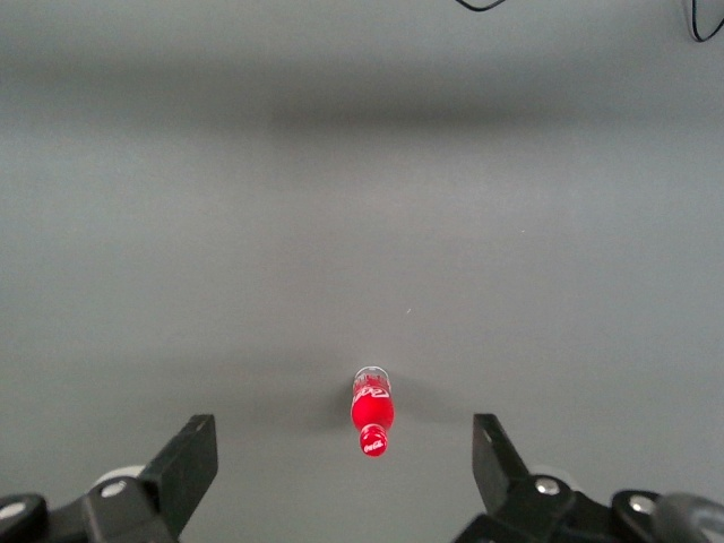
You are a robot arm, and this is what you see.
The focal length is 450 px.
Pixel (333, 134) is how far from the camera?
(A) 0.138 m
(B) 0.609 m
(C) 0.066 m
(D) 0.290 m
(B) 0.609 m
How far are pixel (333, 134) and pixel (567, 442) from each other?
(A) 0.548 m
(B) 0.235 m
(C) 0.359 m
(D) 0.836 m
(A) 0.548 m
Depth to pixel (567, 442), please.
(A) 1.118 m
(B) 0.375 m
(C) 0.648 m
(C) 0.648 m
How far is pixel (295, 519) away from pixel (508, 433)?
(A) 0.164 m
(B) 0.080 m
(C) 0.337 m
(C) 0.337 m
